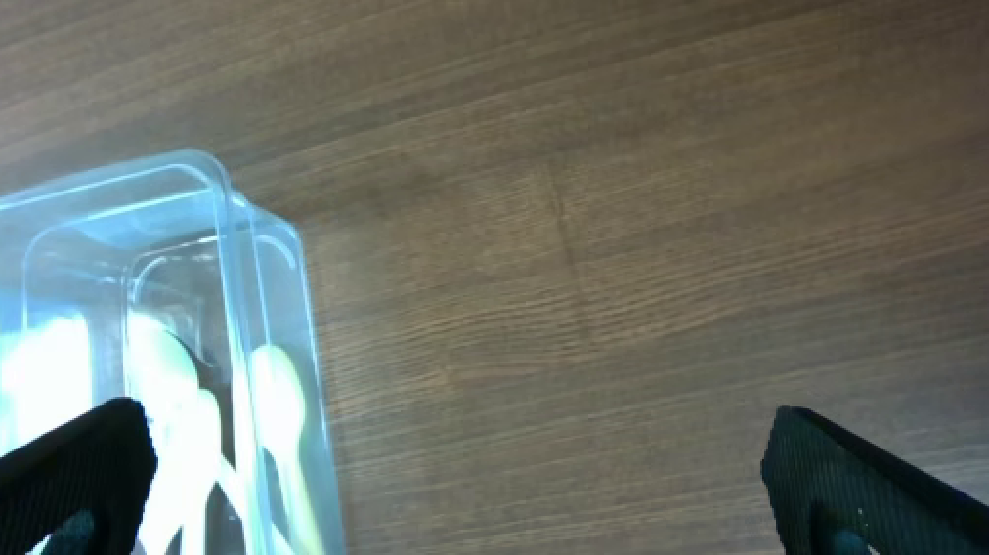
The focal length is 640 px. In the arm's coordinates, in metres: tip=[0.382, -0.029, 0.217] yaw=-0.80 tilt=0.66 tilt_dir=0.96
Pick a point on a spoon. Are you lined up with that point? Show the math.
Spoon: at (278, 387)
Going straight down, the gripper lands at: (527, 370)
Gap right in the image ≈ -0.130 m
Gap up in the image ≈ -0.010 m
Image right, in the arm's axes = (cos(yaw), sin(yaw)) = (cos(-0.80), sin(-0.80)) = (0.697, -0.717)
Image up, in the arm's axes = (-sin(yaw), cos(yaw)) = (0.717, 0.697)
Move = gap right · image right + gap up · image up = -0.130 · (0.697, -0.717) + (-0.010) · (0.717, 0.697) = (-0.098, 0.086) m
Target = tip + move = (0.382, -0.029) + (-0.098, 0.086) = (0.284, 0.057) m
Distance to move = √((-0.098)² + 0.086²) = 0.130 m
Lined up (within 0.02 m)? 0.130 ≥ 0.02, so no
